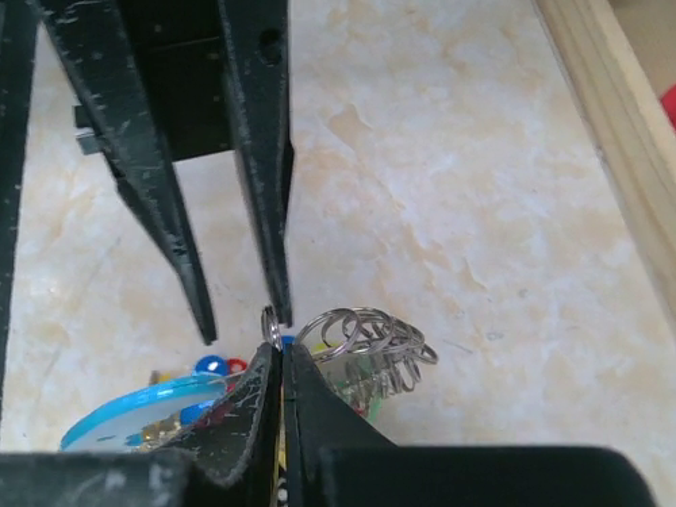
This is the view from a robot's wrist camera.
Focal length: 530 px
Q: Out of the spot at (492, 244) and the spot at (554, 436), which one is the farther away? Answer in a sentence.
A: It's the spot at (492, 244).
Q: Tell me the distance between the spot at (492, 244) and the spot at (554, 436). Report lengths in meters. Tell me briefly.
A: 0.131 m or so.
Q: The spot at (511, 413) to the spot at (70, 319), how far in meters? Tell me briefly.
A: 0.284 m
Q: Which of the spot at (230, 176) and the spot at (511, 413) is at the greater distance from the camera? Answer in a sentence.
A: The more distant is the spot at (230, 176).
